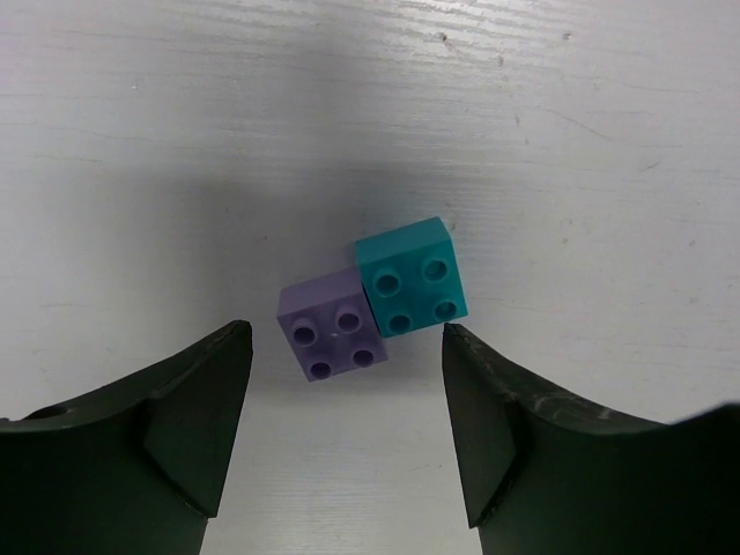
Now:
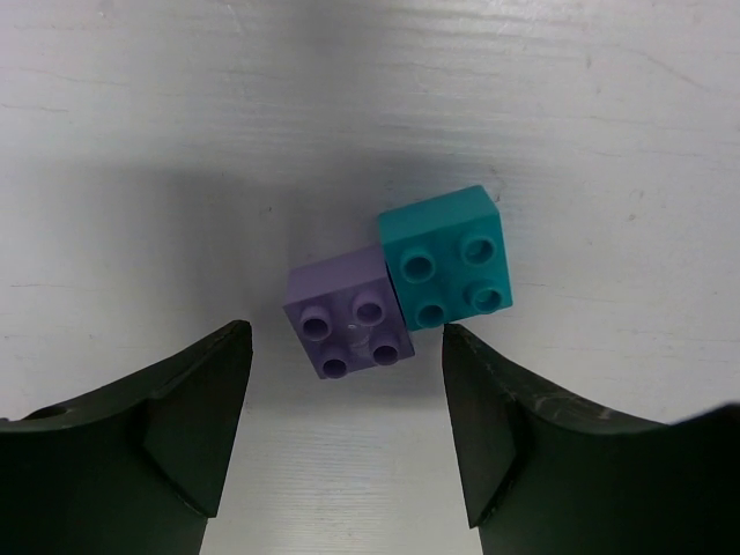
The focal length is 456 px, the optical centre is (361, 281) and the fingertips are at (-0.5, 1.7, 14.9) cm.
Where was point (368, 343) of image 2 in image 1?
[348, 349]
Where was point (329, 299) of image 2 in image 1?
[315, 312]
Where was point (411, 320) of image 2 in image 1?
[383, 329]
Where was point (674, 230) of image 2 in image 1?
[600, 251]
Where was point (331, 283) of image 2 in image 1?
[316, 298]
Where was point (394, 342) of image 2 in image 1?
[371, 348]
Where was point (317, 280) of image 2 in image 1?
[305, 296]
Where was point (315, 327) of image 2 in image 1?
[303, 335]
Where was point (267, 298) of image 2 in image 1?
[263, 312]
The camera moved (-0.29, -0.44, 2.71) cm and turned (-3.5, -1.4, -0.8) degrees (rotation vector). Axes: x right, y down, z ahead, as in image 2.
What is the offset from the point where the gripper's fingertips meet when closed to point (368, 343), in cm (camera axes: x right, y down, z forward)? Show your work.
In image 1: (348, 349)
Lens distortion: small
Corrected for the turn = (348, 349) rotated by (3.5, 1.4, 0.8) degrees = (358, 321)
Shift in y = 321 - 343 = -22 px
Pixels from centre = 321 - 281 = 40 px
Depth = (focal length × move down - pixels from centre × move ahead) / shift = (456 × (-0.44) - 40 × 2.71) / (-22) = (-200.64 - 108.4) / (-22) = -309.04 / (-22) = 14.0 cm
Right of the camera = (x - centre x) × depth / focal length = (368 - 361) × 14.0 / 456 = 0.2 cm
Down from the camera = (y - centre y) × depth / focal length = (343 - 281) × 14.0 / 456 = 1.9 cm
Offset = (right, down, depth) - fingertips = (0.2, 1.9, 14.0) - (-0.5, 1.7, 14.9) = (0.7, 0.2, -0.9) cm
Between the fingers? yes
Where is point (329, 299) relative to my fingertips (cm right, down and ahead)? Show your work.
In image 1: (315, 312)
Lens distortion: small
Corrected for the turn = (315, 312) rotated by (3.5, 1.4, 0.8) degrees = (326, 283)
Shift in y = 283 - 299 = -16 px
Pixels from centre = 283 - 281 = 2 px
Depth = (focal length × move down - pixels from centre × move ahead) / shift = (456 × (-0.44) - 2 × 2.71) / (-16) = (-200.64 - 5.42) / (-16) = -206.06 / (-16) = 12.9 cm
Right of the camera = (x - centre x) × depth / focal length = (329 - 361) × 12.9 / 456 = -0.9 cm
Down from the camera = (y - centre y) × depth / focal length = (299 - 281) × 12.9 / 456 = 0.5 cm
Offset = (right, down, depth) - fingertips = (-0.9, 0.5, 12.9) - (-0.5, 1.7, 14.9) = (-0.4, -1.2, -2.0) cm
Between the fingers? no
